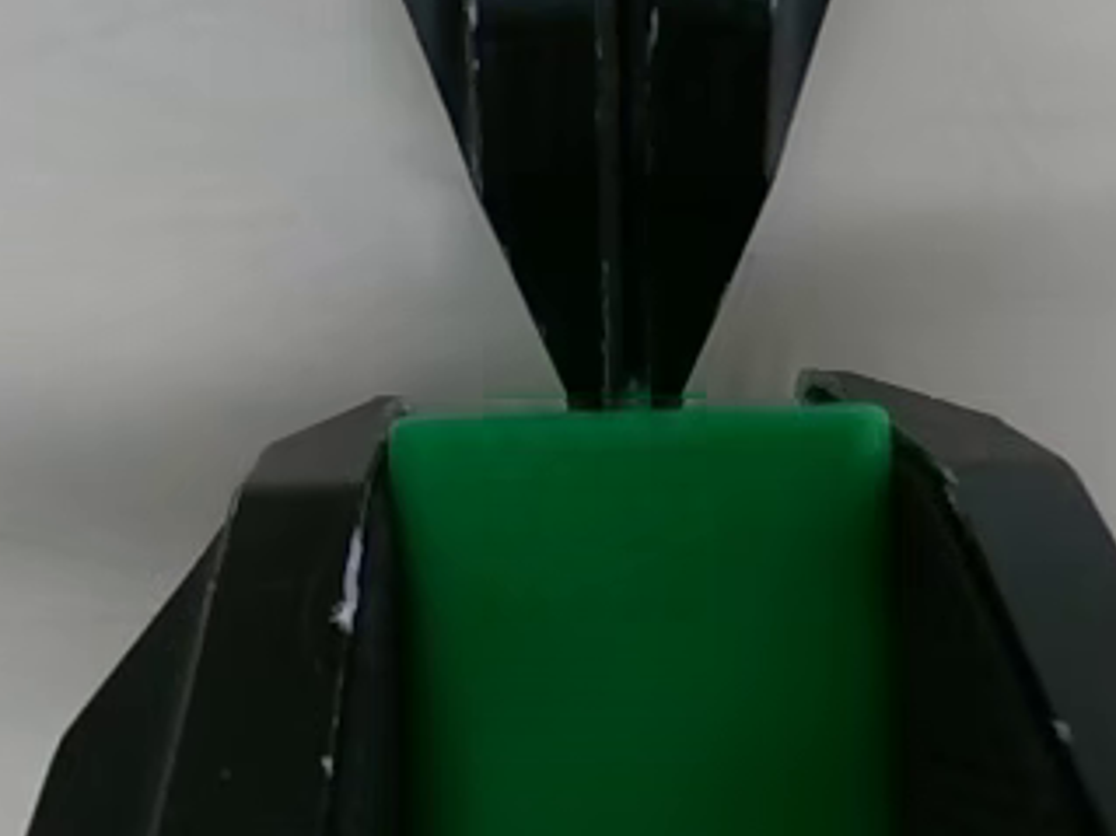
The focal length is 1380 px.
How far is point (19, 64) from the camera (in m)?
0.10
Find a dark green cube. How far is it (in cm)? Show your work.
Pixel: (638, 676)
Endpoints: (408, 676), (888, 666)
Size in pixels = √((888 - 408)² + (676 - 666)²) = 480 px
Physical size ≈ 2.7 cm
Distance = focal length · physical size / size in pixels = 1380 · 2.7 / 480 = 7.8 cm
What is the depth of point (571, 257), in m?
0.09
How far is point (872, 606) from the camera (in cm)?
7.7
